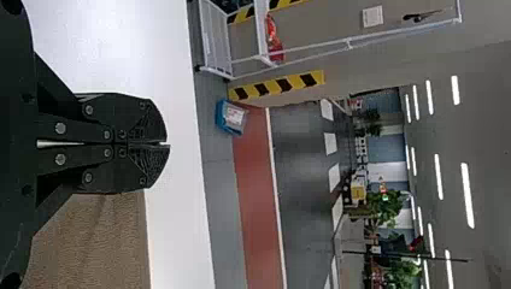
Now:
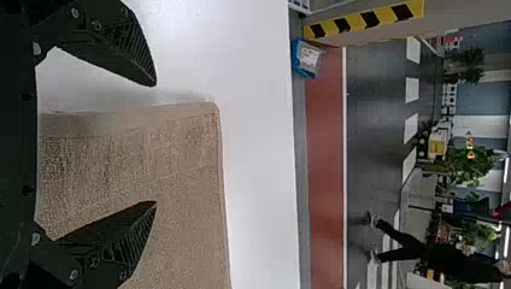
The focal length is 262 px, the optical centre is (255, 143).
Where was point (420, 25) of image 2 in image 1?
[323, 90]
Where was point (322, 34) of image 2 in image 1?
[245, 96]
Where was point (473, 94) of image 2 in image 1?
[378, 145]
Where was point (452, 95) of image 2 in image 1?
[363, 147]
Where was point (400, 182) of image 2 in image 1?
[332, 229]
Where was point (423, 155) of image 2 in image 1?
[348, 201]
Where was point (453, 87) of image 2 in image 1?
[363, 139]
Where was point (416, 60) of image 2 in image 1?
[330, 118]
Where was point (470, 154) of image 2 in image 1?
[384, 197]
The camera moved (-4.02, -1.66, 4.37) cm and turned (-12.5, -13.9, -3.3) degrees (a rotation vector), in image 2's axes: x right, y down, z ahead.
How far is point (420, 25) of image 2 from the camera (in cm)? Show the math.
Same point in image 1: (323, 90)
Lens distortion: small
Corrected for the turn = (323, 90) rotated by (12.5, 13.9, 3.3) degrees = (411, 24)
Shift in x = 411 - 420 = -9 px, too small to triangulate
Depth: about 180.6 cm
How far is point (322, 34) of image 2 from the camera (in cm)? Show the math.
Same point in image 1: (245, 96)
Lens distortion: small
Corrected for the turn = (245, 96) rotated by (12.5, 13.9, 3.3) degrees = (316, 33)
Shift in x = 316 - 322 = -6 px, too small to triangulate
Depth: about 195.6 cm
